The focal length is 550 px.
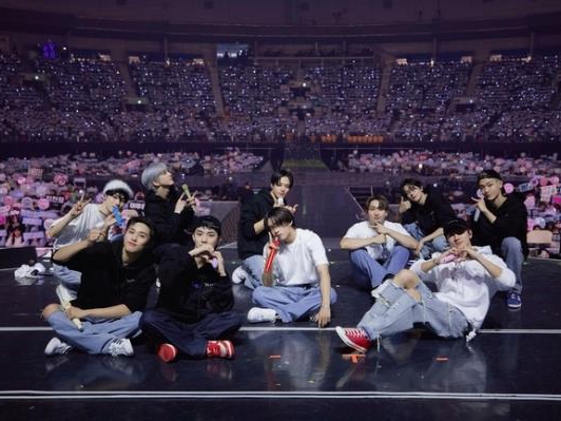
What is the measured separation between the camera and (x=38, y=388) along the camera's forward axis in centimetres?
360

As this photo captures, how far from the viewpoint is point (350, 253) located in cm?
602

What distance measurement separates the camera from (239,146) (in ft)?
101

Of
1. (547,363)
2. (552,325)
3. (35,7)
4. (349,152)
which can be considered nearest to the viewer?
(547,363)

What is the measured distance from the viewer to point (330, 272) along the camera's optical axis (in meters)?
7.23

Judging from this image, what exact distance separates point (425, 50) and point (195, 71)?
17779 millimetres

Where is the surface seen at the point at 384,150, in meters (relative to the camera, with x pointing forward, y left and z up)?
(30.70, -5.78, 3.35)

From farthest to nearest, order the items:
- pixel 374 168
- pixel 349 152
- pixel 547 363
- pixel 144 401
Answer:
pixel 349 152, pixel 374 168, pixel 547 363, pixel 144 401

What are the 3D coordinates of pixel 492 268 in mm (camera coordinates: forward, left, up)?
(4210, -1628, -444)

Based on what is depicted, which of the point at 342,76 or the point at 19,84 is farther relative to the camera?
the point at 342,76

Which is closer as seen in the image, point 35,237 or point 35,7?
point 35,237

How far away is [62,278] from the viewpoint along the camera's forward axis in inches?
213

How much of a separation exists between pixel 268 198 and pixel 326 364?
2.42 metres

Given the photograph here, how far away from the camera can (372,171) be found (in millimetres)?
24989

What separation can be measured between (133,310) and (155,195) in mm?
1790

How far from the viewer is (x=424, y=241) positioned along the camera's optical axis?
609 cm

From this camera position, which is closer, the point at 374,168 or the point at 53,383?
the point at 53,383

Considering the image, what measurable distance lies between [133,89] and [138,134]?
33.5 ft

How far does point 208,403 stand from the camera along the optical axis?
11.0 feet

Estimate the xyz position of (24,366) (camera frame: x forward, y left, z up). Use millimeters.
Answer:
(4008, 1829, -1117)

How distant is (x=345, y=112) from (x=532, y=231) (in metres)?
29.4

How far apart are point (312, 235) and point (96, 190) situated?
42.4 feet

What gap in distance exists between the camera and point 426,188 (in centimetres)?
646
